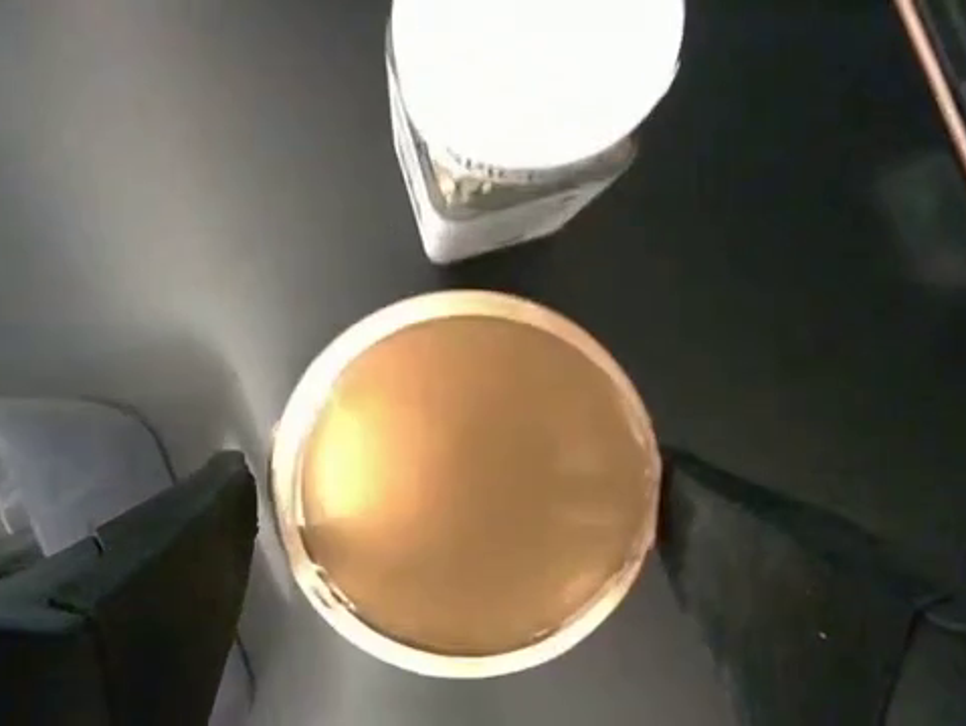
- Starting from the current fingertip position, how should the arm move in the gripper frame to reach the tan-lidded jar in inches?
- 0.1 inches right, 0.3 inches up and 0.4 inches back
